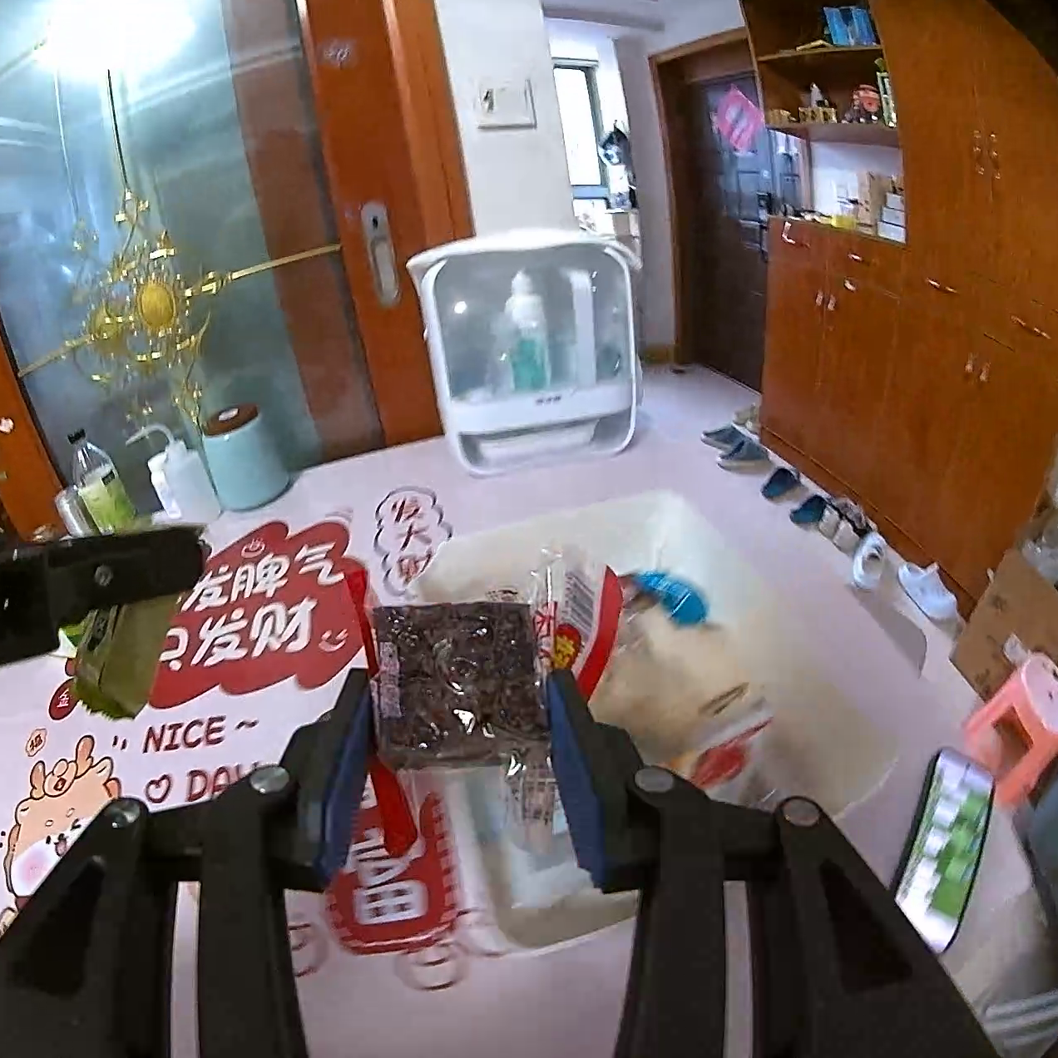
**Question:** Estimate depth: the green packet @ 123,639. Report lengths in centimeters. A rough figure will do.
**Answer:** About 12 centimeters

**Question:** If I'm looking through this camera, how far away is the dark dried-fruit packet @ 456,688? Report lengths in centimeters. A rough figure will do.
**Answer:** About 12 centimeters

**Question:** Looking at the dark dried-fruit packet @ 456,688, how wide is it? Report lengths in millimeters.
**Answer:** About 41 millimeters

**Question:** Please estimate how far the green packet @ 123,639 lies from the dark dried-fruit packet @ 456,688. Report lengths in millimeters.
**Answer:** About 94 millimeters

